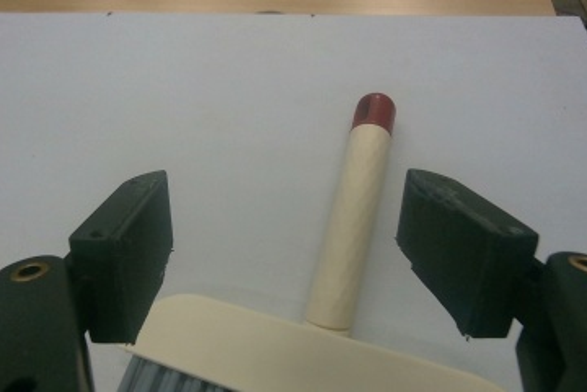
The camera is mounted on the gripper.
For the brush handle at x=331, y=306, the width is 2 centimeters.
